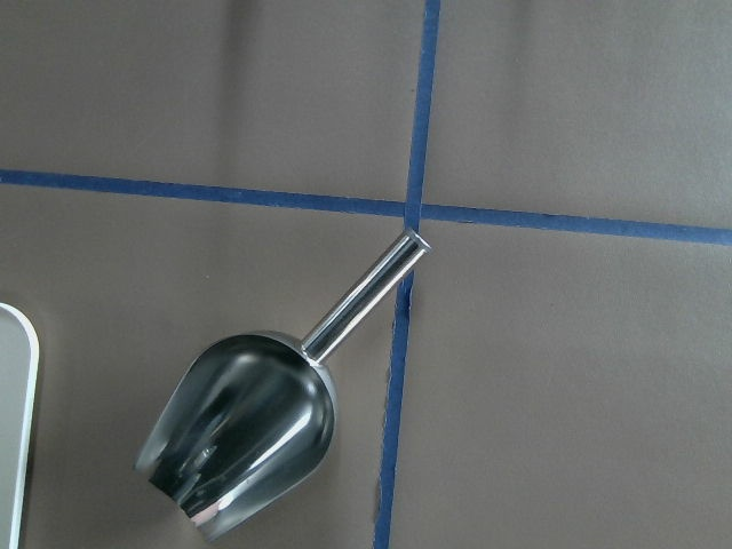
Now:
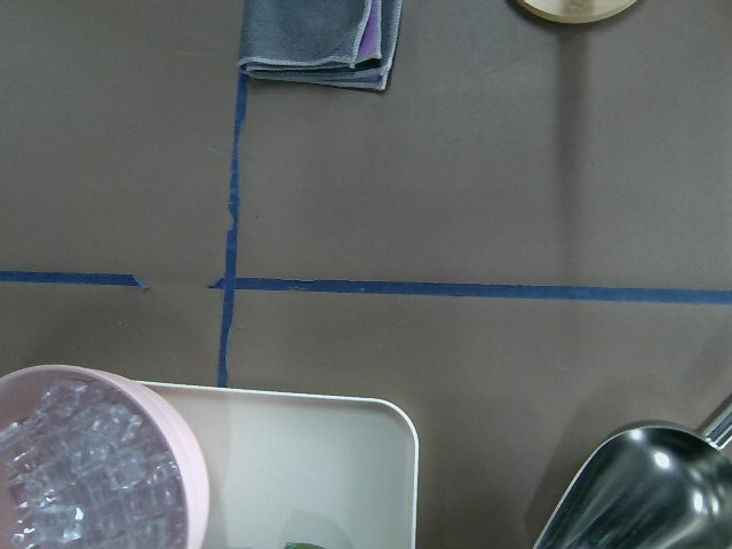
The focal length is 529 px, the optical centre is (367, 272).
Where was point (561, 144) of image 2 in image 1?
[227, 27]
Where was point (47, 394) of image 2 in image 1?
out of view
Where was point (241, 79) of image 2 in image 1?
out of view
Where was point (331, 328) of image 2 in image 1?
out of view
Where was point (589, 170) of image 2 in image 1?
[254, 59]
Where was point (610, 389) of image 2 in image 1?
[253, 300]
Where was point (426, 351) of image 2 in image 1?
[64, 252]
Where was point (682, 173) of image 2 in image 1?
[349, 68]
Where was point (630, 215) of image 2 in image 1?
[292, 112]
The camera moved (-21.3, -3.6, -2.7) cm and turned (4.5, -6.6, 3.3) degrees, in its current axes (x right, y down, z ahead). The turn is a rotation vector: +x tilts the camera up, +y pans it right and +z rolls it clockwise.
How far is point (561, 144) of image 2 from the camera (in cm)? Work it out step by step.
In image 1: (227, 27)
Lens distortion: small
Corrected for the turn = (227, 27) rotated by (-4.5, 6.6, -3.3) degrees = (282, 87)
Parallax in x = 282 - 561 = -279 px
Pixels from centre = 282 - 367 = -85 px
Depth = (focal length * move right - pixels from centre * move ahead) / parallax = (529 * (-21.3) - (-85) * (-2.7)) / (-279) = (-11267.7 - 229.5) / (-279) = -11497.2 / (-279) = 41.2 cm
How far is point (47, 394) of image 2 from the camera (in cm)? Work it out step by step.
In image 1: out of view, so can't triangulate
Depth ~ 40.0 cm
